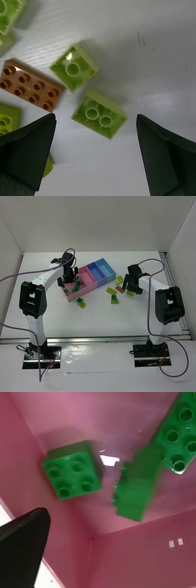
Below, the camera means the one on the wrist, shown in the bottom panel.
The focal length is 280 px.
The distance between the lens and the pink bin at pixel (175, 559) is 18.8 cm.
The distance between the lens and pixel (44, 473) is 19.8 cm.
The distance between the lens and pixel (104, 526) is 23.7 cm.
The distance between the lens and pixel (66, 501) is 21.7 cm.
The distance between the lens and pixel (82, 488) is 19.5 cm.
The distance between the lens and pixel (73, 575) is 19.5 cm.
